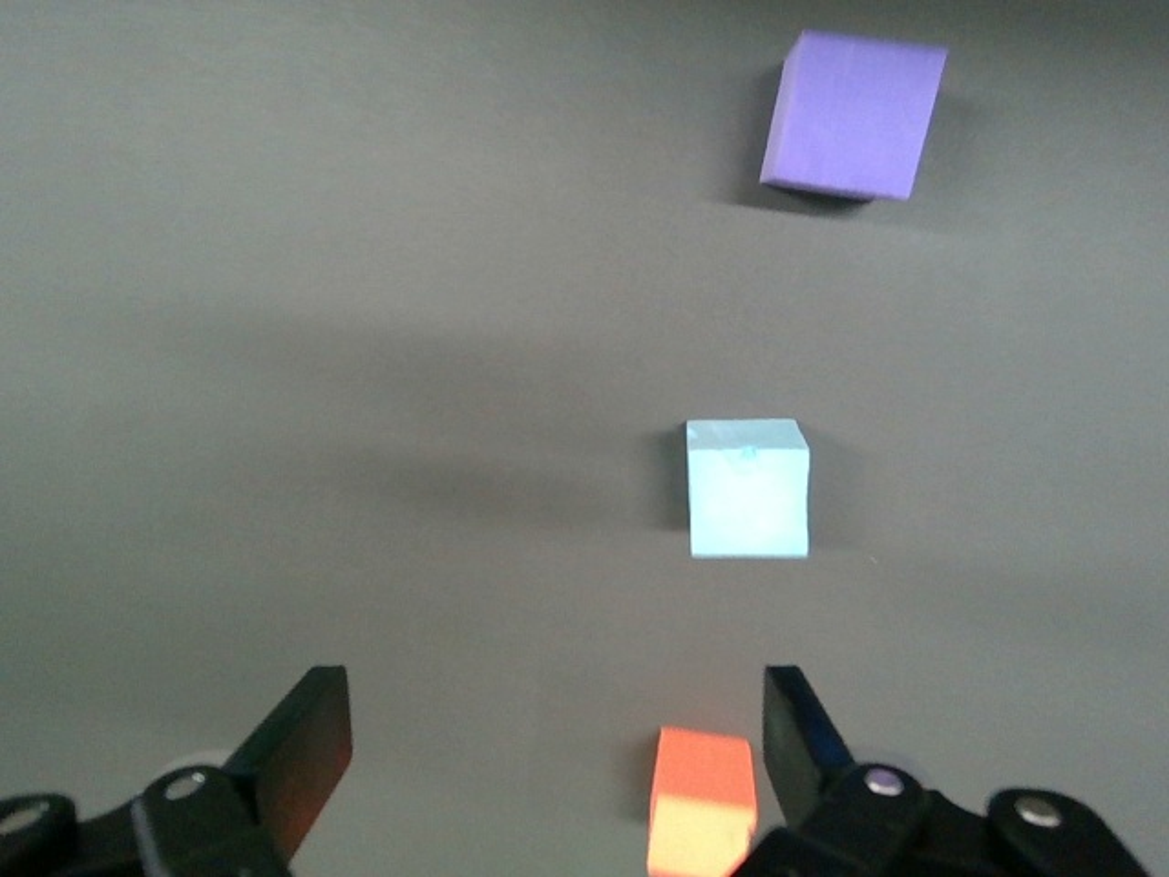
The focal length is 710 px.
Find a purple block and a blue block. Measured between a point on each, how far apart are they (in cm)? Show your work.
Purple block: pixel (850, 123), depth: about 30.7 cm
Blue block: pixel (749, 466), depth: about 36.1 cm
Offset across the image: about 15.5 cm
Depth offset = 36.1 - 30.7 = 5.4 cm
Total distance = sqrt(offset across the image^2 + depth offset^2) = sqrt(15.5^2 + 5.4^2) = 16.4 cm
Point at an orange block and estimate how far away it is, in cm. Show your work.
Position in the image: (704, 812)
Opposite edges: (650, 801), (756, 807)
Span in the image = sqrt((756 - 650)^2 + (807 - 801)^2) = 106 px
Actual span: about 6.4 cm
Depth = focal length * actual span / span in the image = 710 * 6.4 / 106 = 42.9 cm
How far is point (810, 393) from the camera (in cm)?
40.4
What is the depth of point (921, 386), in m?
0.394
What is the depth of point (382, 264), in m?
0.412
